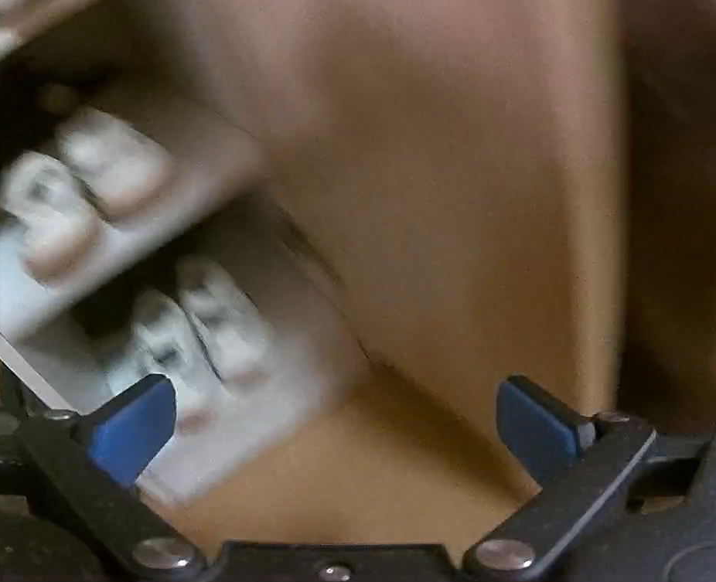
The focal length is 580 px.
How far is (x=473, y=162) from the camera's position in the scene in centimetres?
23.9

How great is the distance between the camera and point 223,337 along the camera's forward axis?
0.599 meters

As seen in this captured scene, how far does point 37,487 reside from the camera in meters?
0.075

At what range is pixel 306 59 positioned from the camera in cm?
29.5

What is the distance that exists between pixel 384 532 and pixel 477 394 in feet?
0.684

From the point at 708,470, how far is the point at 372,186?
0.932ft

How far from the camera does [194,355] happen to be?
23.62 inches

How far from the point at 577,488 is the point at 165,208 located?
17.57 inches

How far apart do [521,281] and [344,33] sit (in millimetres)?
146

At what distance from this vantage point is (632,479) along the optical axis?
2.95 inches

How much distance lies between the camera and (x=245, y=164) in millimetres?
486

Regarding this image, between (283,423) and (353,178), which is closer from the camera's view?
(353,178)

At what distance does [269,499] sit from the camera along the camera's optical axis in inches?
23.91

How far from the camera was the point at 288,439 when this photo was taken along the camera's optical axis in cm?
65.6

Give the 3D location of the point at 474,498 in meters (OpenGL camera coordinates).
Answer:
(0.116, -0.206, -0.539)

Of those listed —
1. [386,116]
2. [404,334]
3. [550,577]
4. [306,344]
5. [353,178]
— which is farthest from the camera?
[306,344]

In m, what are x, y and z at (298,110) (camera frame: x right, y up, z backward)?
(-0.038, 0.114, -0.350)

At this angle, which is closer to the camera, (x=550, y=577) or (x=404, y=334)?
(x=550, y=577)

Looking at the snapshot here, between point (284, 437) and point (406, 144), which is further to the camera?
point (284, 437)

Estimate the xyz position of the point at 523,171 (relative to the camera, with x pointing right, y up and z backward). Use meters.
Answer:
(0.066, 0.047, -0.219)

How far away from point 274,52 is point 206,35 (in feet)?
0.389

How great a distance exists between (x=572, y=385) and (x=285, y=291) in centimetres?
43.0

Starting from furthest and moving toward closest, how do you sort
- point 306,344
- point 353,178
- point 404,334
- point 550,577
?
1. point 306,344
2. point 404,334
3. point 353,178
4. point 550,577
